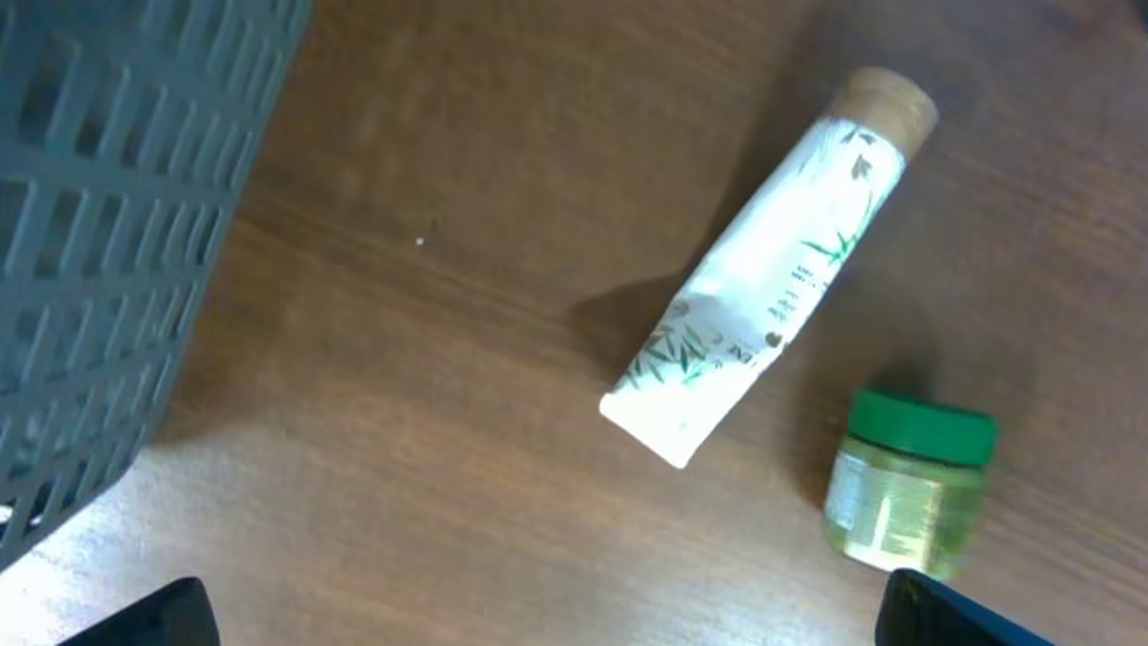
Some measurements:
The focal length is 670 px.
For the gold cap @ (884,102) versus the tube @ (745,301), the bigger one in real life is the tube.
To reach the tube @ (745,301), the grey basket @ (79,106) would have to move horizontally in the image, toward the right.
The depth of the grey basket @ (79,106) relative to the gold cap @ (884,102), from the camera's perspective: closer.
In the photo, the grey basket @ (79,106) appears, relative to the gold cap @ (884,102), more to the left.
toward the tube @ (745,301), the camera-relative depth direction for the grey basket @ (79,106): farther
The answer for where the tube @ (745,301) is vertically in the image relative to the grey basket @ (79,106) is down.
